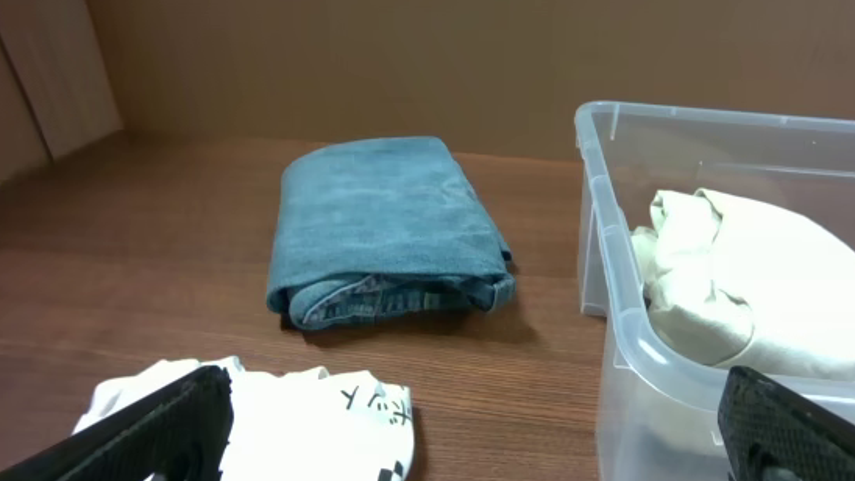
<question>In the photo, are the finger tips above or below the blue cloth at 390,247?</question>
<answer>In the photo, the finger tips are below the blue cloth at 390,247.</answer>
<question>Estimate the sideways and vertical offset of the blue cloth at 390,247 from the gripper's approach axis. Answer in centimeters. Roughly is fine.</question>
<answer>The sideways and vertical offset from the gripper's axis to the blue cloth at 390,247 is 6 cm left and 11 cm down.</answer>
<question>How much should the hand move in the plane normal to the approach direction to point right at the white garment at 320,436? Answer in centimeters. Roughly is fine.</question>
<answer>It's 8 cm left and 13 cm down in the gripper's frame.</answer>
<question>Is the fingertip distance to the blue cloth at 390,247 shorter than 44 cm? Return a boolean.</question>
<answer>true</answer>
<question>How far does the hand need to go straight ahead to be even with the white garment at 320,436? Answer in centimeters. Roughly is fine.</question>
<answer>Roughly 10 cm.</answer>
